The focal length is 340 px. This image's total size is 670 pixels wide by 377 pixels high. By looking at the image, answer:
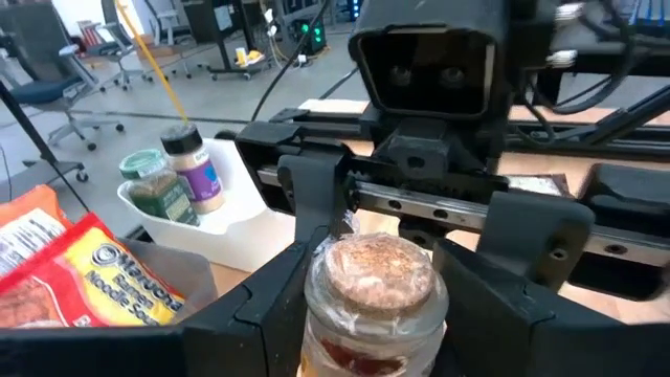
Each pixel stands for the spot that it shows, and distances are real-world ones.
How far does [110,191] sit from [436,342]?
8.296ft

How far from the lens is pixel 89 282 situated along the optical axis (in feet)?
0.85

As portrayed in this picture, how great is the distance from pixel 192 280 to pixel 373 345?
0.24m

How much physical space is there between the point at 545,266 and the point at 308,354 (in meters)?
0.10

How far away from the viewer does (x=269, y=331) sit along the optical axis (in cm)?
6.3

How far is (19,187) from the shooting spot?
224.4 centimetres

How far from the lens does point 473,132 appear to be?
5.21 inches

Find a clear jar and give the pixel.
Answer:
(369, 278)

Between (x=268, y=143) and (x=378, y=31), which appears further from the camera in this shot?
(x=268, y=143)

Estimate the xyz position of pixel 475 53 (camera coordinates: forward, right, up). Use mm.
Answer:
(114, 47, 47)

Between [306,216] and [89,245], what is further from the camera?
[89,245]

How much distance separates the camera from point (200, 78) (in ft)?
12.56

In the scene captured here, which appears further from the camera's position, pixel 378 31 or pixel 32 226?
pixel 32 226

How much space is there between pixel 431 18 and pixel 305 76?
344.4cm

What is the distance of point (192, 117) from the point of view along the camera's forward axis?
2907mm

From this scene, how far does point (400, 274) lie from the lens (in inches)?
3.51

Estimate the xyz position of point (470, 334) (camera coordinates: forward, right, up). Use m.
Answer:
(0.081, 0.032, -0.034)

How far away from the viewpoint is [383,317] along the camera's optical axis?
0.08 meters
